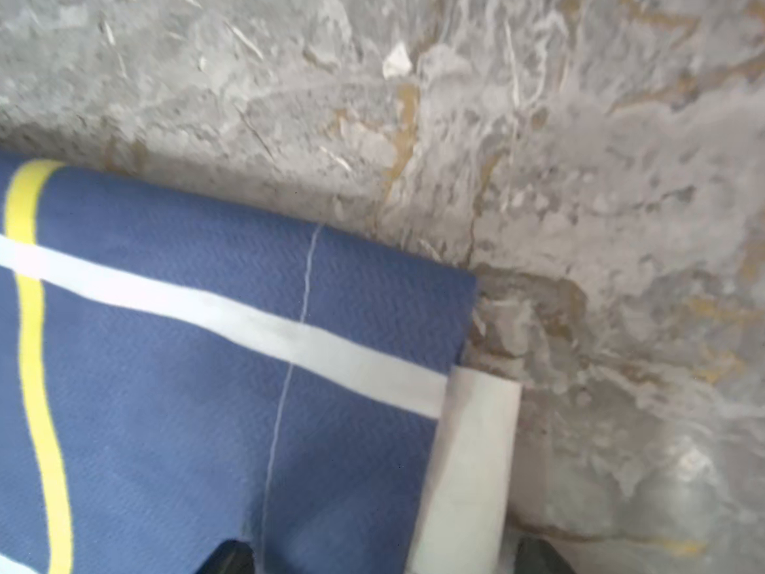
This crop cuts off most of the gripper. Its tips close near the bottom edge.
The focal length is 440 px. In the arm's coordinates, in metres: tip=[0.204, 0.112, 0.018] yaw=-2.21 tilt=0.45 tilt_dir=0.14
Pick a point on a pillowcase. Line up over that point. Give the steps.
Pillowcase: pixel (158, 402)
Spot straight below the gripper: (397, 565)
Error right in the picture ≈ -0.058 m
Error up in the picture ≈ 0.029 m
Picture right, in the arm's axes = (cos(yaw), sin(yaw)) = (cos(-2.21), sin(-2.21)) = (-0.597, -0.803)
Picture up, in the arm's axes = (-sin(yaw), cos(yaw)) = (0.803, -0.597)
Move = error right * picture right + error up * picture up = -0.058 * (-0.597, -0.803) + 0.029 * (0.803, -0.597) = (0.058, 0.029) m
New position = tip + move = (0.204, 0.112) + (0.058, 0.029) = (0.262, 0.141) m
Distance to move = sqrt(0.058^2 + 0.029^2) = 0.065 m
Lined up to begin with (within 0.02 m)? 0.065 >= 0.02, so no
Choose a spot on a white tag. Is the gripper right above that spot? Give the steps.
White tag: pixel (470, 468)
Spot straight below the gripper: (397, 565)
Error right in the picture ≈ 0.014 m
Error up in the picture ≈ 0.020 m
Picture right, in the arm's axes = (cos(yaw), sin(yaw)) = (cos(-2.21), sin(-2.21)) = (-0.597, -0.803)
Picture up, in the arm's axes = (-sin(yaw), cos(yaw)) = (0.803, -0.597)
Move = error right * picture right + error up * picture up = 0.014 * (-0.597, -0.803) + 0.020 * (0.803, -0.597) = (0.008, -0.023) m
New position = tip + move = (0.204, 0.112) + (0.008, -0.023) = (0.212, 0.089) m
Distance to move = sqrt(0.008^2 + (-0.023)^2) = 0.024 m
Lined up (within 0.02 m)? 0.024 >= 0.02, so no
